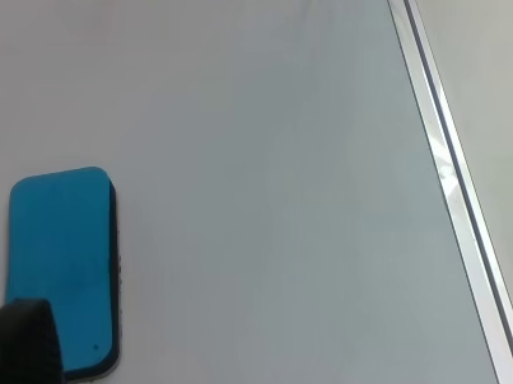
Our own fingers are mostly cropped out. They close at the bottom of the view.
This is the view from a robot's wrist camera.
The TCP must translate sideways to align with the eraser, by 6.2 inches left.
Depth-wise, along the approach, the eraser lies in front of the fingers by 10.0 inches.
